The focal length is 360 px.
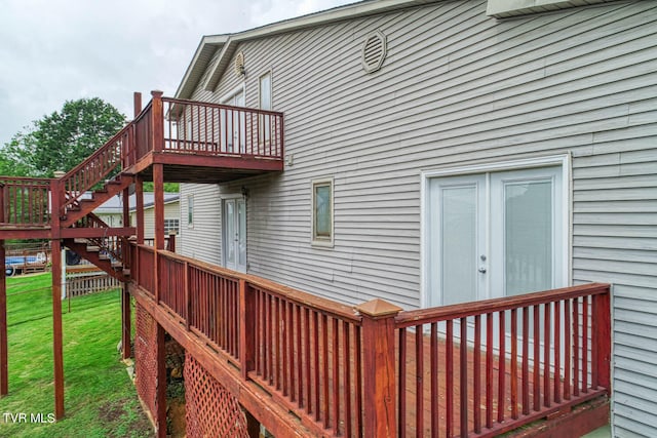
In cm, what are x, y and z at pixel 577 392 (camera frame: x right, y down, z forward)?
(194, 135, 280)

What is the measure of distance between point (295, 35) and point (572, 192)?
20.6 feet

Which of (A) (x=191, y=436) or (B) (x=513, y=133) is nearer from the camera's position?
(B) (x=513, y=133)

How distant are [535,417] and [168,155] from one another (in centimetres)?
630

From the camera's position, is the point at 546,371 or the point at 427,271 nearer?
the point at 546,371

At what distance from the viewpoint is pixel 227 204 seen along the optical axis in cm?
1084

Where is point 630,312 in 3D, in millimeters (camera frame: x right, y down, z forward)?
(2476, 765, 2945)

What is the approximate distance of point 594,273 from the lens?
10.4ft

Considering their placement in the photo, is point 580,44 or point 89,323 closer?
point 580,44

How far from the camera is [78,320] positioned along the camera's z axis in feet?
40.8

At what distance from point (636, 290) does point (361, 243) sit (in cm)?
341

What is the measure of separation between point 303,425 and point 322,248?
4304mm

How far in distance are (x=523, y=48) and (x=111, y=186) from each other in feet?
24.9

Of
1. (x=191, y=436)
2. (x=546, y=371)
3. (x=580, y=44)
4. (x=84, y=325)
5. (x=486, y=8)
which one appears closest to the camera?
(x=546, y=371)

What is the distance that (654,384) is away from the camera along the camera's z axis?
9.27 ft

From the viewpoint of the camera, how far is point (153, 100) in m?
6.09

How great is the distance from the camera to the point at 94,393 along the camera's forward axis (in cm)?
784

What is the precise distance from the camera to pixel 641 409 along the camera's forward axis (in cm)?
288

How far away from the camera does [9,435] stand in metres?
6.48

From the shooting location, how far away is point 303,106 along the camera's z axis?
7.23 meters

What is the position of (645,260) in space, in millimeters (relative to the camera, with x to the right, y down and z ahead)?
(2526, 328, 2869)

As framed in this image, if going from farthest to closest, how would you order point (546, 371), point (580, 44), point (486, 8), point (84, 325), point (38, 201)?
point (84, 325)
point (38, 201)
point (486, 8)
point (580, 44)
point (546, 371)

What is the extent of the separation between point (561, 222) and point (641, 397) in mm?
1522
